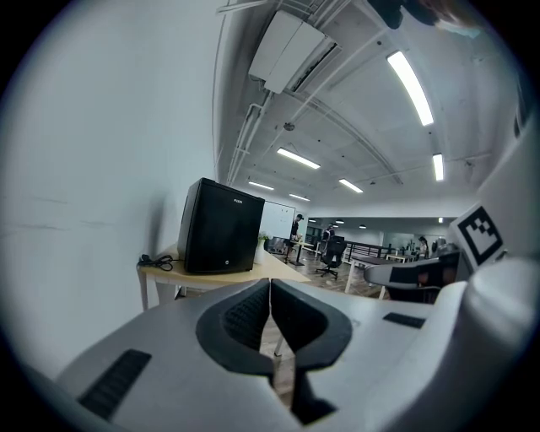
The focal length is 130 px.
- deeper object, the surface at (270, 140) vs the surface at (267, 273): The surface at (270, 140).
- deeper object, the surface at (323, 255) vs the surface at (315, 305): The surface at (323, 255).
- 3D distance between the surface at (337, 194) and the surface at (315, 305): 6.40 m.
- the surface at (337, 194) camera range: 5.54 m.
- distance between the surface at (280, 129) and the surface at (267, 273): 3.65 m.
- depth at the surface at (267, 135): 3.47 m.
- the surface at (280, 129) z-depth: 3.14 m.
